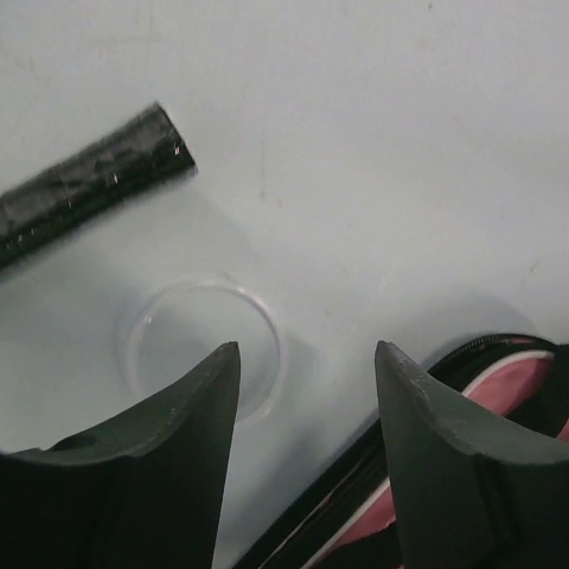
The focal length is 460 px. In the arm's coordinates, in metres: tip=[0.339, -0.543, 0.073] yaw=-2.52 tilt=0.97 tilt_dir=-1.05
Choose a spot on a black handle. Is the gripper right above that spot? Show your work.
Black handle: pixel (58, 197)
Going straight down, the gripper lands at: (291, 338)
Offset right in the image ≈ -0.088 m
Offset up in the image ≈ 0.053 m
Image right, in the arm's axes = (cos(yaw), sin(yaw)) = (cos(-2.52), sin(-2.52)) = (-0.813, -0.582)
Image up, in the arm's axes = (-sin(yaw), cos(yaw)) = (0.582, -0.813)
Move = offset right * image right + offset up * image up = -0.088 * (-0.813, -0.582) + 0.053 * (0.582, -0.813) = (0.102, 0.008) m
New position = tip + move = (0.339, -0.543) + (0.102, 0.008) = (0.441, -0.535) m
Length of the move = sqrt(0.102^2 + 0.008^2) = 0.102 m
Lined up (within 0.02 m)? 0.102 >= 0.02, so no
